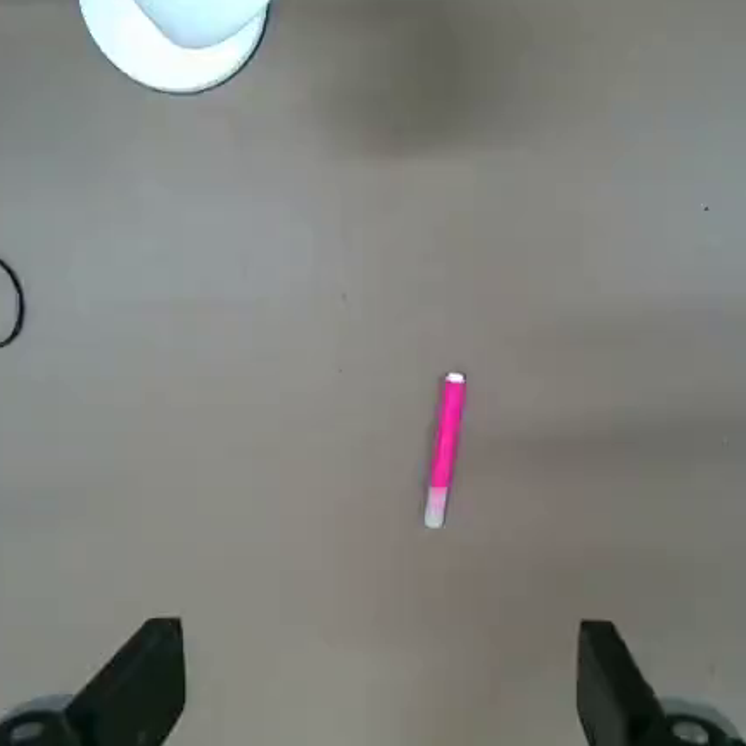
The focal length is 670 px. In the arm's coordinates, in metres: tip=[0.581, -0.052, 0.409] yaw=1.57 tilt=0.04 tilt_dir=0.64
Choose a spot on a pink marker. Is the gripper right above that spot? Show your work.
Pink marker: pixel (449, 413)
Spot straight below the gripper: (408, 397)
Gap right in the picture ≈ 0.034 m
Gap up in the picture ≈ -0.012 m
Picture right, in the arm's axes = (cos(yaw), sin(yaw)) = (cos(1.57), sin(1.57)) = (0.001, 1.000)
Picture up, in the arm's axes = (-sin(yaw), cos(yaw)) = (-1.000, 0.001)
Move = gap right * picture right + gap up * picture up = 0.034 * (0.001, 1.000) + (-0.012) * (-1.000, 0.001) = (0.012, 0.034) m
New position = tip + move = (0.581, -0.052) + (0.012, 0.034) = (0.593, -0.018) m
Length of the move = sqrt(0.012^2 + 0.034^2) = 0.036 m
Lined up (within 0.02 m)? 0.036 >= 0.02, so no
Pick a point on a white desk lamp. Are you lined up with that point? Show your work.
White desk lamp: pixel (173, 40)
Spot straight below the gripper: (408, 397)
Gap right in the picture ≈ -0.095 m
Gap up in the picture ≈ 0.188 m
Picture right, in the arm's axes = (cos(yaw), sin(yaw)) = (cos(1.57), sin(1.57)) = (0.001, 1.000)
Picture up, in the arm's axes = (-sin(yaw), cos(yaw)) = (-1.000, 0.001)
Move = gap right * picture right + gap up * picture up = -0.095 * (0.001, 1.000) + 0.188 * (-1.000, 0.001) = (-0.188, -0.095) m
New position = tip + move = (0.581, -0.052) + (-0.188, -0.095) = (0.393, -0.147) m
Length of the move = sqrt((-0.188)^2 + (-0.095)^2) = 0.211 m
Lined up (within 0.02 m)? 0.211 >= 0.02, so no
